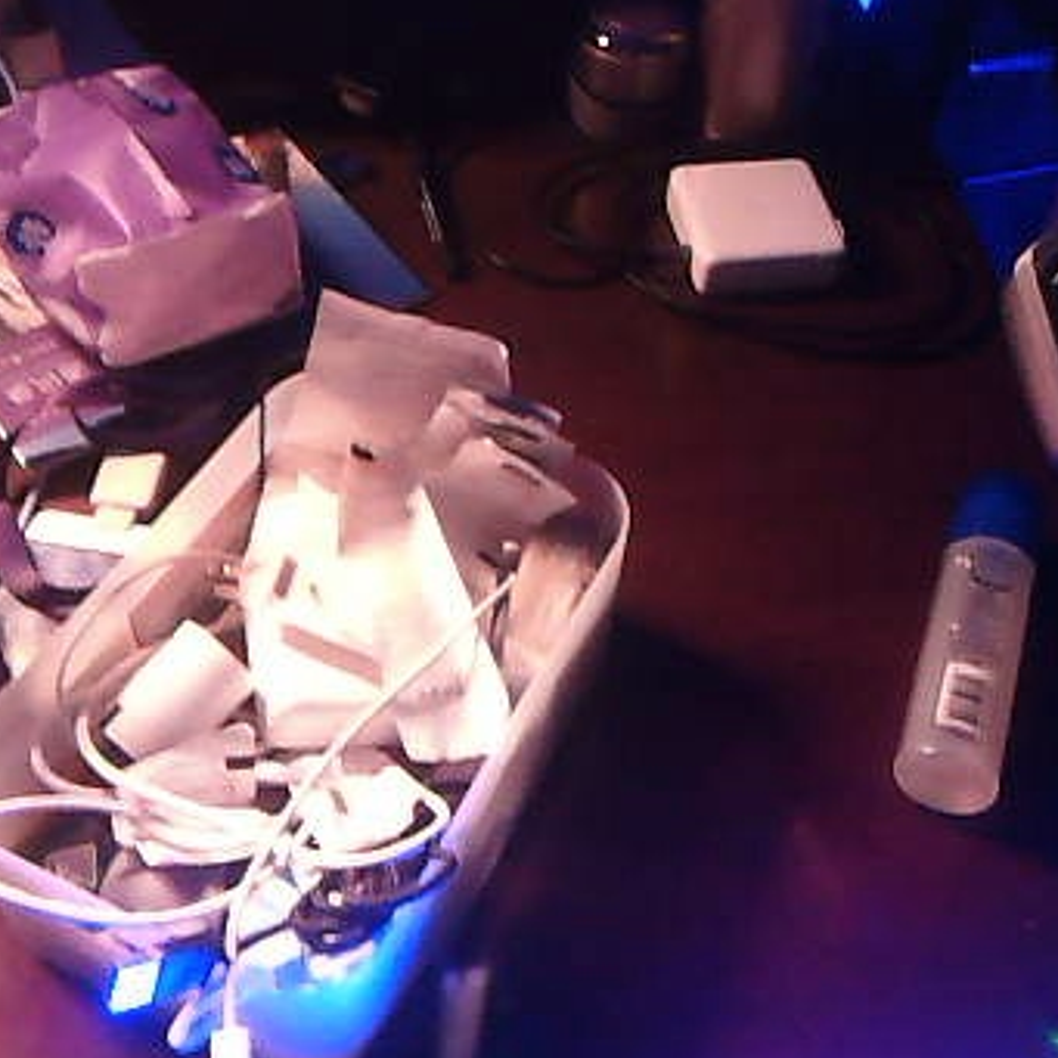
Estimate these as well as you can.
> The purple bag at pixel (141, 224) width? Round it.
11cm.
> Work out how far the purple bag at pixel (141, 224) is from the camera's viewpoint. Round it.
60cm.
